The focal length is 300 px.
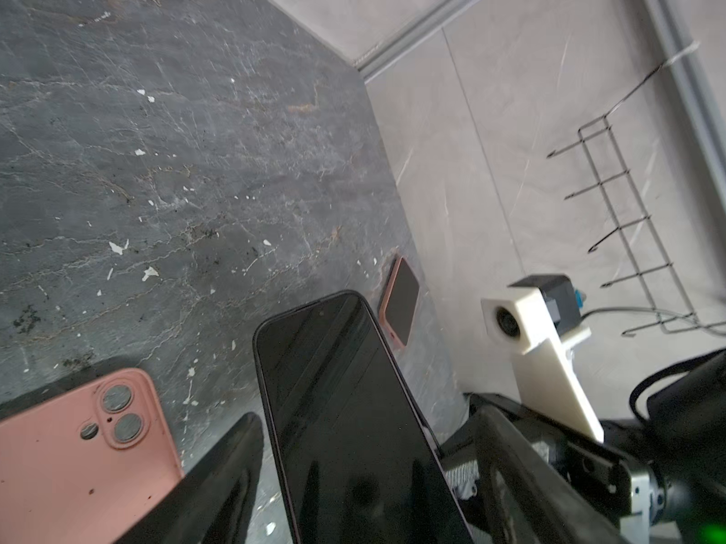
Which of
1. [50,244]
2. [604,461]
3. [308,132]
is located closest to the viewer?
[604,461]

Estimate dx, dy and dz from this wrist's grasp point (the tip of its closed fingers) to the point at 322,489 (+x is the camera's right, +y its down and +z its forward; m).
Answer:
(-0.021, 0.045, 0.045)

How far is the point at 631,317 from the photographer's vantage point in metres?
0.520

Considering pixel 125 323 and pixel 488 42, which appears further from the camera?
pixel 488 42

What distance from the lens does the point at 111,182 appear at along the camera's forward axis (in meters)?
0.213

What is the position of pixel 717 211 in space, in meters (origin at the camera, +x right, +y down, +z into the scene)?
(0.531, -0.084, 0.439)

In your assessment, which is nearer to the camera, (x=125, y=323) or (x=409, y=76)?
(x=125, y=323)

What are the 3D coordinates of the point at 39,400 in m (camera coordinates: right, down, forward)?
(-0.166, 0.062, 0.163)

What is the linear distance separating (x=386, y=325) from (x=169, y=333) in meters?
0.288

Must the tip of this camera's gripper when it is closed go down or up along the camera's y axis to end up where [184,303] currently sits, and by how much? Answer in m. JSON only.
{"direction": "up", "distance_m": 0.025}

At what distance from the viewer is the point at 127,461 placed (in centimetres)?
18.4

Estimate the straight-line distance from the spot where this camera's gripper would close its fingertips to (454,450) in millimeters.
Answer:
89

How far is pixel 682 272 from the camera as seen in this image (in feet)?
1.558

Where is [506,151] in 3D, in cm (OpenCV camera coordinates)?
(28.4, -22.3, 58.7)

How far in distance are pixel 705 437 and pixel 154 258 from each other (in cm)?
34.6

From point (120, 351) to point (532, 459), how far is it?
22.7 centimetres

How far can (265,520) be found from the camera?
24.2cm

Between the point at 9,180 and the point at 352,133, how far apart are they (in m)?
0.446

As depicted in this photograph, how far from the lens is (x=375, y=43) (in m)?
0.640

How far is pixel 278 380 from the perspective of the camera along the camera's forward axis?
0.169 m

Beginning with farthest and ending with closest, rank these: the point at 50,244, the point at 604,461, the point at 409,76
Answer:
the point at 409,76 → the point at 50,244 → the point at 604,461

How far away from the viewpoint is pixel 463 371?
69.6 centimetres

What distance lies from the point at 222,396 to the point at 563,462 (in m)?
0.227

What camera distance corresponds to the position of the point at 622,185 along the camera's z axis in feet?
1.635

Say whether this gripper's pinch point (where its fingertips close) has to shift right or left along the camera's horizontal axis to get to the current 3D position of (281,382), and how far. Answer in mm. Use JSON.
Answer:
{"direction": "left", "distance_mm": 46}

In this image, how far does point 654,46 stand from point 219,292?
0.694m

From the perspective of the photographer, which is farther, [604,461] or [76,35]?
[76,35]
